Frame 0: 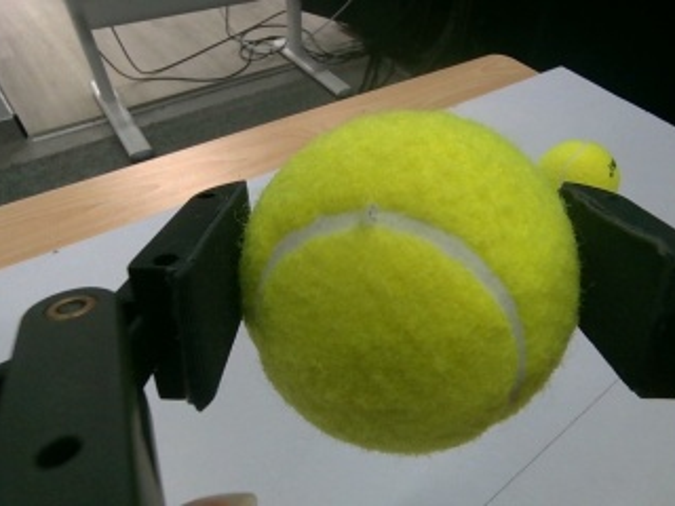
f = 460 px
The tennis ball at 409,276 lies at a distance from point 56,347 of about 5.3 cm.
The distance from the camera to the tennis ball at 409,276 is 7.4 cm.
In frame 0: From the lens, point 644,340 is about 7.8 cm away.
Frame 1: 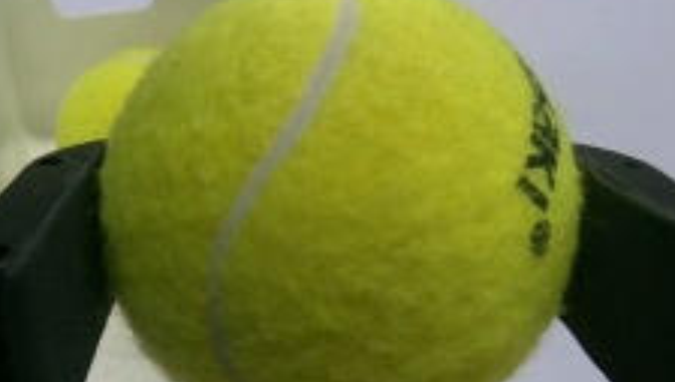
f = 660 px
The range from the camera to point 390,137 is 7.8 cm.
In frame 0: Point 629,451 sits 24.8 cm from the camera.
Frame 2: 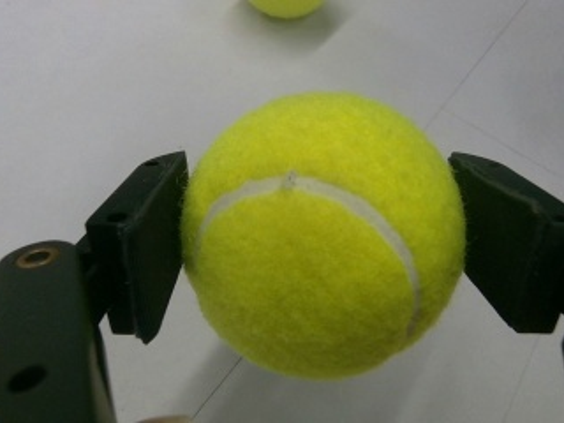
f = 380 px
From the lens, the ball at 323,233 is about 7.5 cm away.
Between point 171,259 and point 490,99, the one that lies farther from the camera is point 490,99.
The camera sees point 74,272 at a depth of 7.0 cm.
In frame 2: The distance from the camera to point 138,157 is 19.1 cm.
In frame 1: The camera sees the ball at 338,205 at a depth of 7.7 cm.
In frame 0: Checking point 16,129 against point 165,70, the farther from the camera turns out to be point 165,70.
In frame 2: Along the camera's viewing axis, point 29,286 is 6.6 cm out.
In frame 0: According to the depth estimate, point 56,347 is 6.8 cm from the camera.
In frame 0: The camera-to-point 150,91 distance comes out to 185.4 cm.
